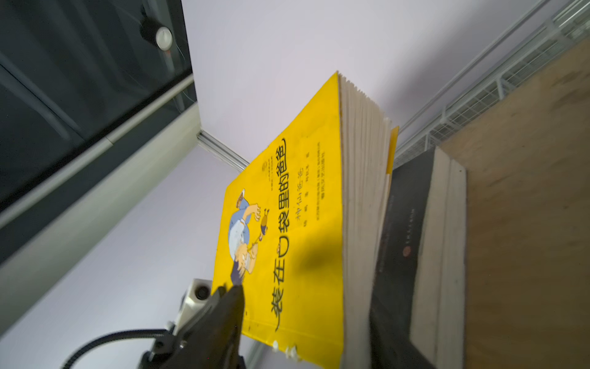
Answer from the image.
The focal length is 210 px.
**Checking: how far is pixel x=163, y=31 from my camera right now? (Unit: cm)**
~163.4 cm

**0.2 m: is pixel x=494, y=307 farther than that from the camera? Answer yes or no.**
no

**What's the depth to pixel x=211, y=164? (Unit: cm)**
~80.6 cm

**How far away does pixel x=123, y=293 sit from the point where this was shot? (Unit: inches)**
~23.0 in

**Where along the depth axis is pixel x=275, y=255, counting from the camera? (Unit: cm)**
~13.2 cm

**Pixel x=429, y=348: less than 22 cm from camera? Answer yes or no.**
yes

